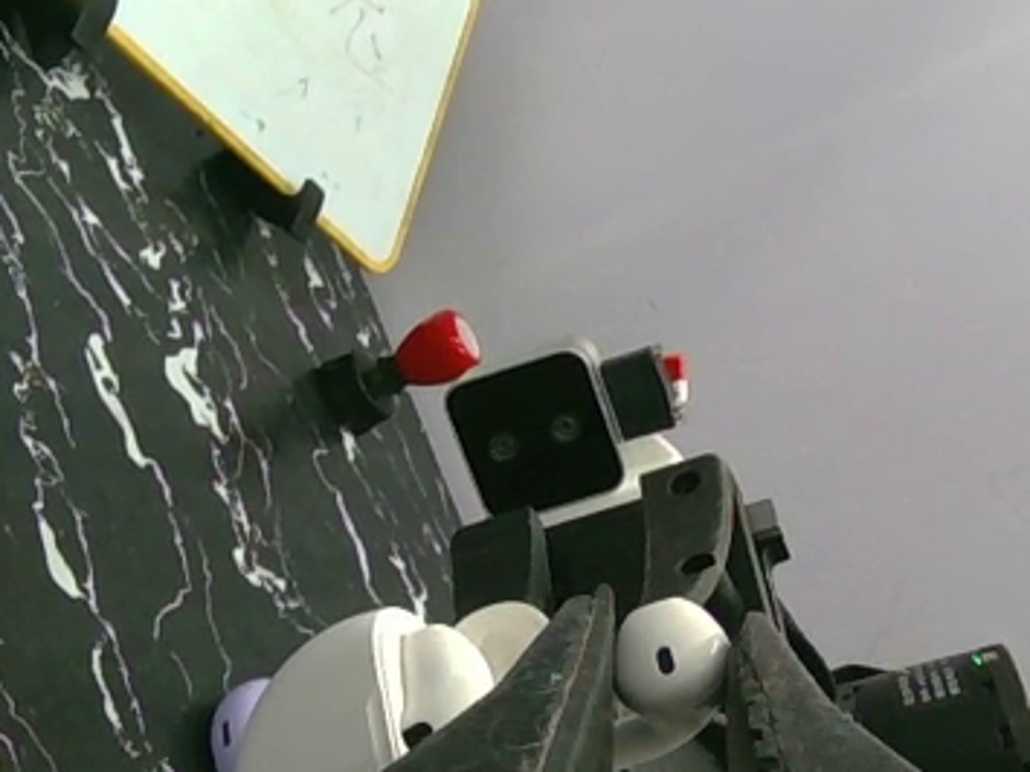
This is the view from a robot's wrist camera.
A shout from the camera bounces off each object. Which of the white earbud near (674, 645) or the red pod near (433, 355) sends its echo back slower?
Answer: the red pod
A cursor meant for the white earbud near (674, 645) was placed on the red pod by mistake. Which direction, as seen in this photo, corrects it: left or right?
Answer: right
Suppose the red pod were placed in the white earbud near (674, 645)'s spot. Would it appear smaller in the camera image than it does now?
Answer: no
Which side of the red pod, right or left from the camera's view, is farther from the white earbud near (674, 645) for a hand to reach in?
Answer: left
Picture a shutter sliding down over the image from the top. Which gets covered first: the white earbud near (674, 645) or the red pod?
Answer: the red pod
